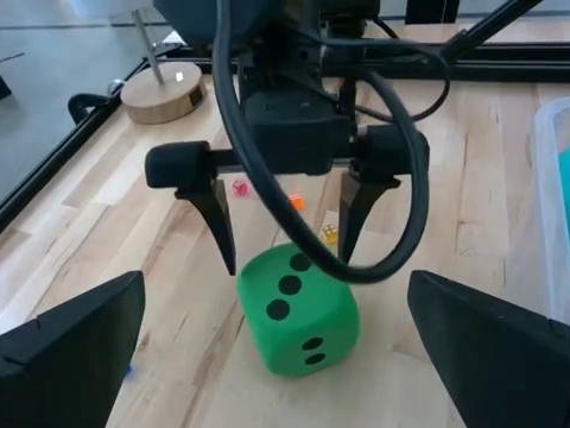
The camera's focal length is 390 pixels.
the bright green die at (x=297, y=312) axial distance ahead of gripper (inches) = 5.3
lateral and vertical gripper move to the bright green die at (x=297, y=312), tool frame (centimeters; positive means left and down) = -2.7, 10.0
